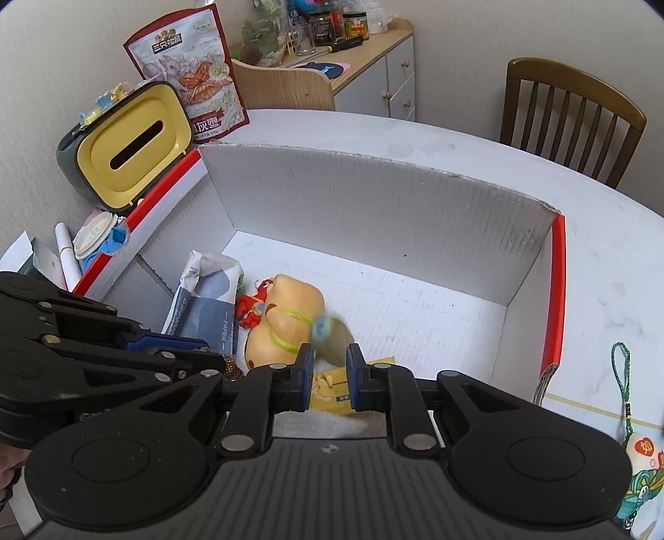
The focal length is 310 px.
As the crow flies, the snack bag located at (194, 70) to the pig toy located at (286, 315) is 16.0 inches.
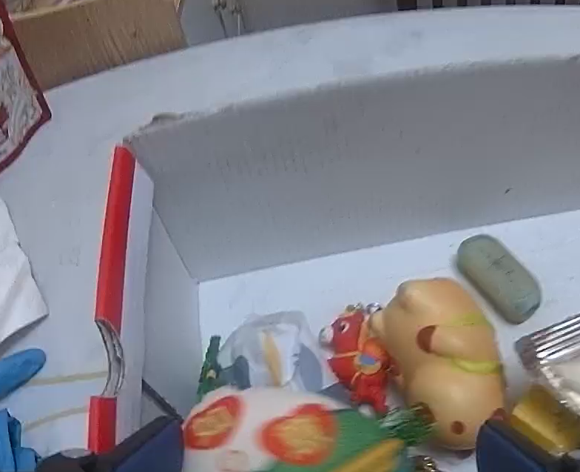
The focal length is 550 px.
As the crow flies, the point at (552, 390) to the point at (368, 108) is 5.6 inches.
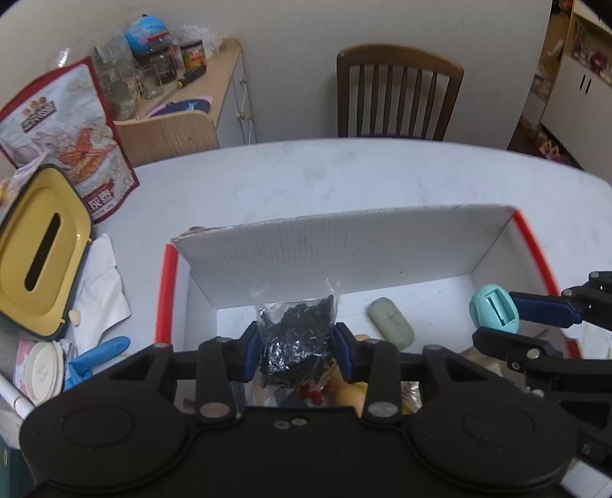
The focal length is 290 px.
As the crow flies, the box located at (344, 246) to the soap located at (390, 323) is 3.3 inches.
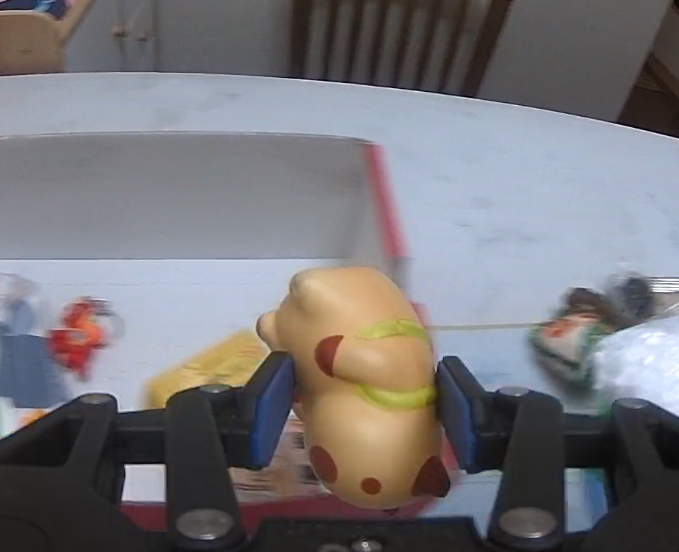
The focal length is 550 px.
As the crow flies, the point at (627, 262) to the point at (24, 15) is 26.1 inches.
